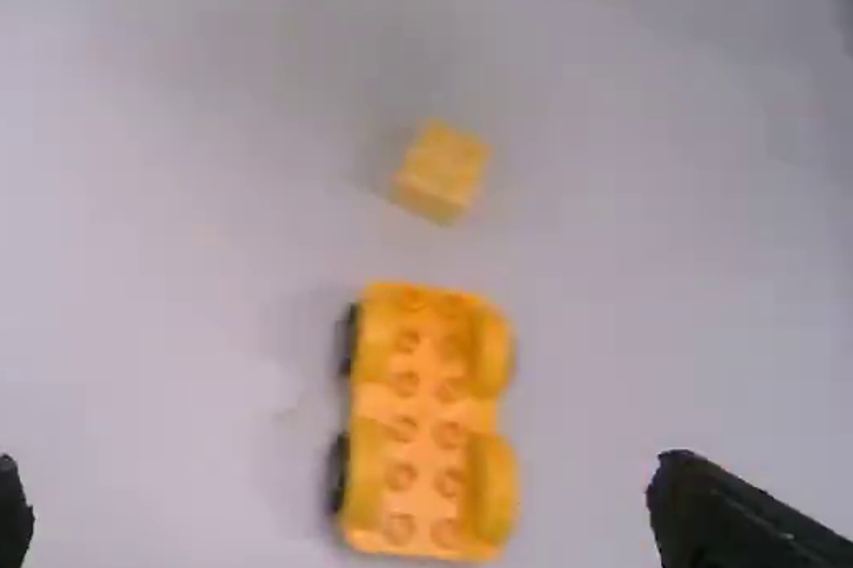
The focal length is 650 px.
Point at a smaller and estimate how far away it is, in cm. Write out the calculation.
Position in the image: (440, 175)
Edge pixels: (421, 213), (462, 131)
Apparent size = √((462 − 421)² + (213 − 131)²) = 92 px
Real size ≈ 4.2 cm
Depth = focal length × real size ÷ apparent size = 650 × 4.2 ÷ 92 = 29.7 cm
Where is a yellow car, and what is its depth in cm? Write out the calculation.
Position in the image: (425, 473)
Edge pixels: (417, 555), (441, 291)
Apparent size = √((441 − 417)² + (555 − 291)²) = 265 px
Real size ≈ 9.3 cm
Depth = focal length × real size ÷ apparent size = 650 × 9.3 ÷ 265 = 22.8 cm
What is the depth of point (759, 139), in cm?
34.4
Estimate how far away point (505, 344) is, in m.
0.229
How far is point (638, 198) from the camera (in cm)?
31.3
